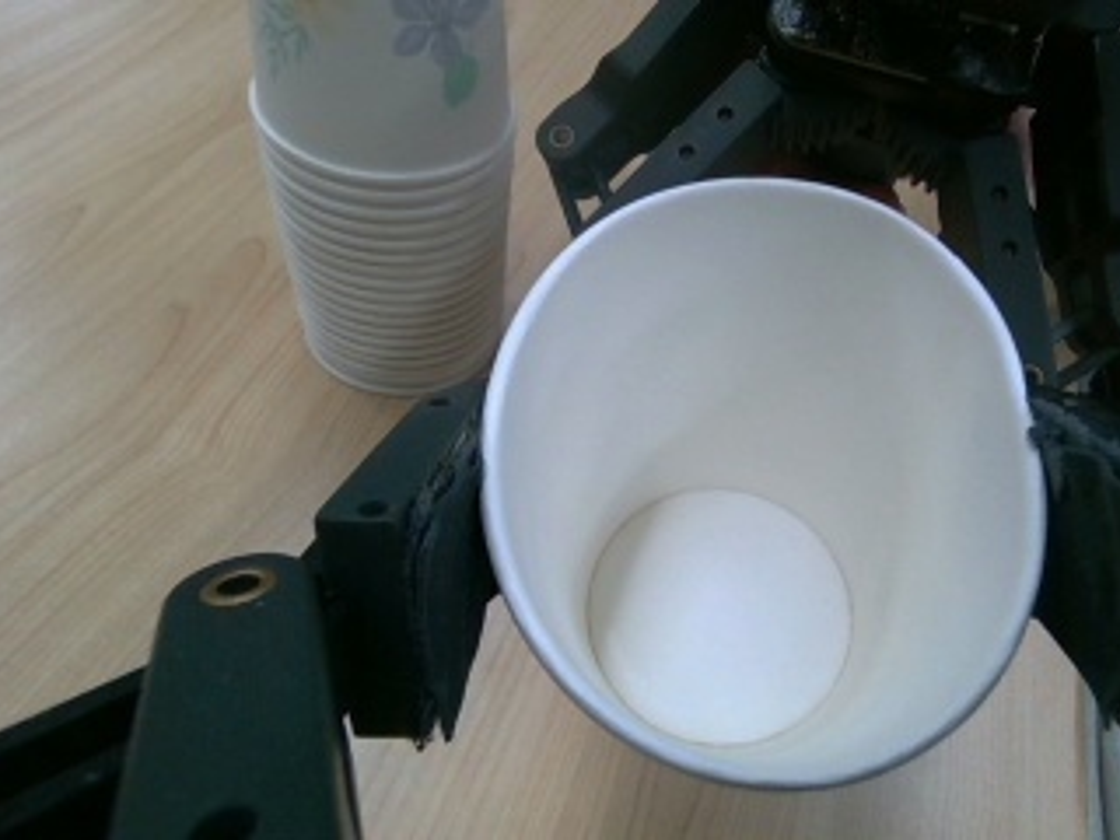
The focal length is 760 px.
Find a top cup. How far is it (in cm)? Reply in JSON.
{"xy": [379, 71], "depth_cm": 18.1}
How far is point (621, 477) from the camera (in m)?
0.13
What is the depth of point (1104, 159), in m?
0.15
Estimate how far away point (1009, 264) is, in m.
0.14
